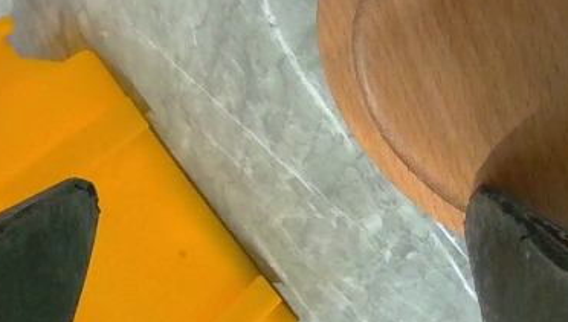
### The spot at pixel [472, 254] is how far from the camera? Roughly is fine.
About 6 inches from the camera.

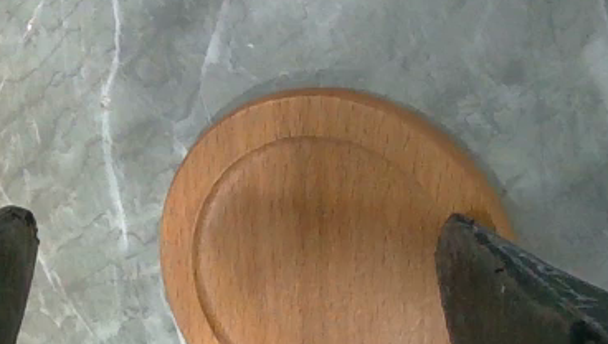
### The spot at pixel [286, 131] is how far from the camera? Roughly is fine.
About 6 inches from the camera.

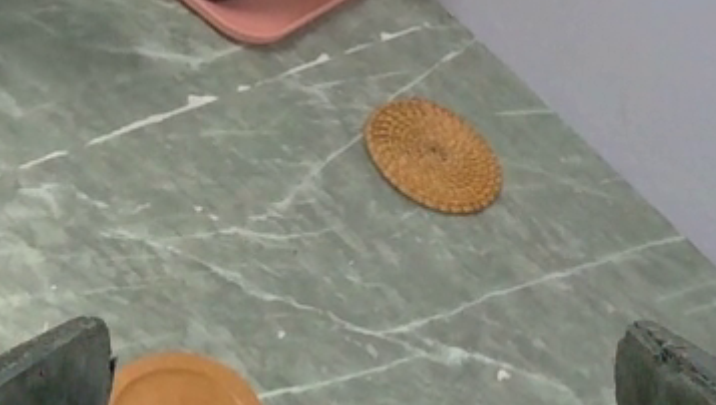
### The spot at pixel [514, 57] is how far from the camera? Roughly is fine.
About 29 inches from the camera.

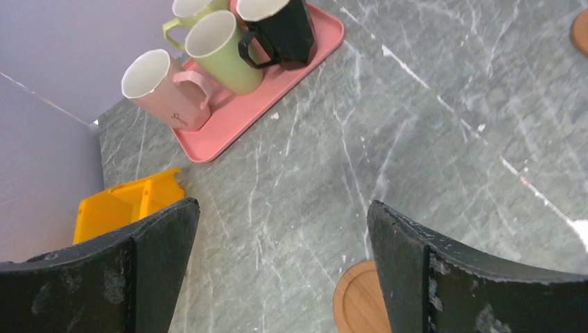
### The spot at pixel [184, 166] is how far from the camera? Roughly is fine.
About 18 inches from the camera.

